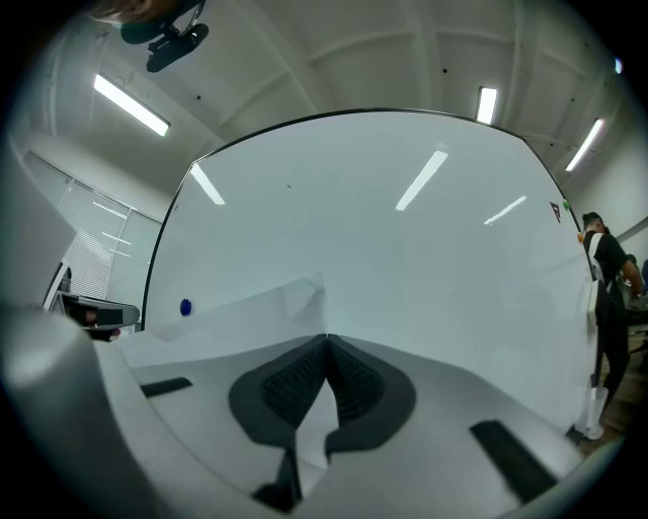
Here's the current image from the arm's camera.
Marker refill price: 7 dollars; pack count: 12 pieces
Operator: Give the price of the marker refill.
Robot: The marker refill costs 7 dollars.
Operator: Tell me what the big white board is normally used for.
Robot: It is normally used for writing and drawing on with erasable markers.
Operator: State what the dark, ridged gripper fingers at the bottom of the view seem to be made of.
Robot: Black rubber or plastic
Operator: Depth-wise, which is further back, the point at 214,318 or the point at 436,290?
Robot: point at 214,318
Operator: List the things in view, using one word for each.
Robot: Whiteboard, gripper, lights, person, blinds, ceiling
